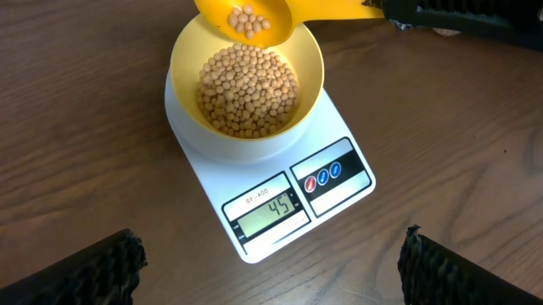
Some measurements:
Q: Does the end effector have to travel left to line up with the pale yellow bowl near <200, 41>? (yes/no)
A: Yes.
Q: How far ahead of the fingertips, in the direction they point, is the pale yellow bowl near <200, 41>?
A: About 17.6 centimeters.
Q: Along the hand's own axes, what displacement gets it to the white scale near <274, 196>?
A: Right: 0.1 centimeters, down: 7.7 centimeters and forward: 14.2 centimeters.
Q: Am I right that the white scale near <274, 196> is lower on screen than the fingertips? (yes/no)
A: No.
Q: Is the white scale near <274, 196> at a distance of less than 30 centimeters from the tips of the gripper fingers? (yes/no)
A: Yes.
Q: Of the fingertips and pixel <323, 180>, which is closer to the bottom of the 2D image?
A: The fingertips.
